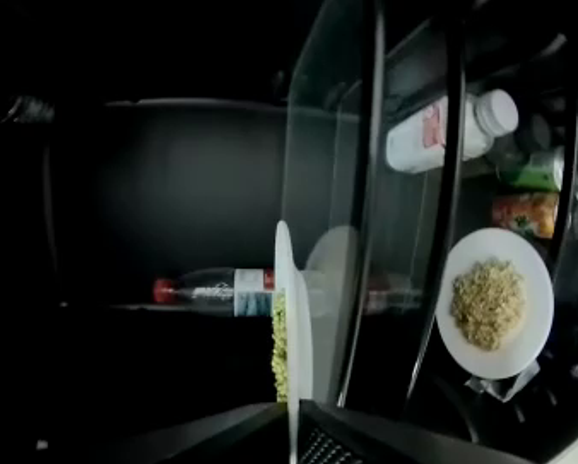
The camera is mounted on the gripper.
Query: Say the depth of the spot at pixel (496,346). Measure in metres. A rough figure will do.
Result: 0.19m
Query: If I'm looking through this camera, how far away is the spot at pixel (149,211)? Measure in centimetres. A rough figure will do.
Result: 32cm
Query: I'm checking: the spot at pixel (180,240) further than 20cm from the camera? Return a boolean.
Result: true
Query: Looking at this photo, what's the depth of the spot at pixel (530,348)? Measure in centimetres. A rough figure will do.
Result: 16cm
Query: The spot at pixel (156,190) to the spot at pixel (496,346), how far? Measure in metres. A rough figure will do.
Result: 0.43m
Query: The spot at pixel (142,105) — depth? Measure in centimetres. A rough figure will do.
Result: 30cm
